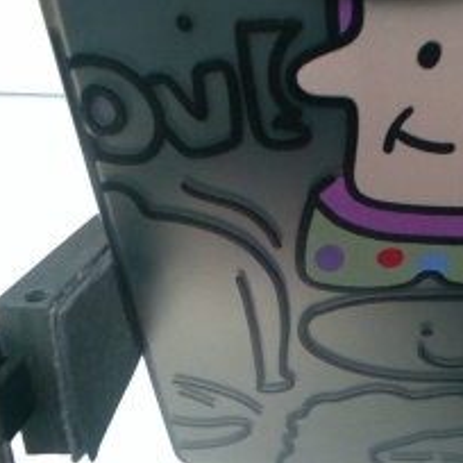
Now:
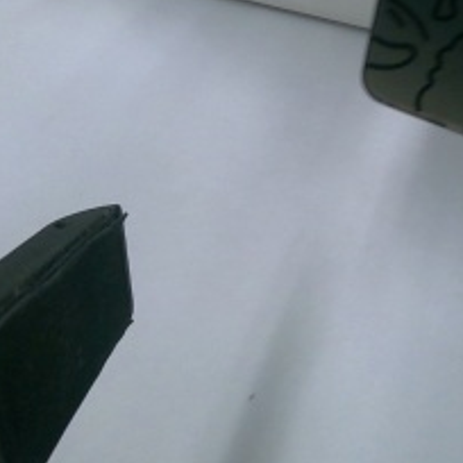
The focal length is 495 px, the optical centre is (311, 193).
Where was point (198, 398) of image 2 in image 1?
out of view
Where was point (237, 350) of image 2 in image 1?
out of view
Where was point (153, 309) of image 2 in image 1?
out of view
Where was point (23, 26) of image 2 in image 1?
out of view
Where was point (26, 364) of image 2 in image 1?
on the gripper
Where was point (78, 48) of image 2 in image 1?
out of view
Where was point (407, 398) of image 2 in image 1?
out of view
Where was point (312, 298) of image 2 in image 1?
out of view
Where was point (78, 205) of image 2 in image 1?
out of view
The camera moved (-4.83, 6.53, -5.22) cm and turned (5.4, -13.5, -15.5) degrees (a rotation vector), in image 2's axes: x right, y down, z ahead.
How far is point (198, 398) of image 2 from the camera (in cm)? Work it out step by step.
In image 1: out of view, so can't triangulate
Estimated depth: about 16.9 cm
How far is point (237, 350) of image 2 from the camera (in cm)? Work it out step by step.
In image 1: out of view, so can't triangulate
Estimated depth: about 18.0 cm
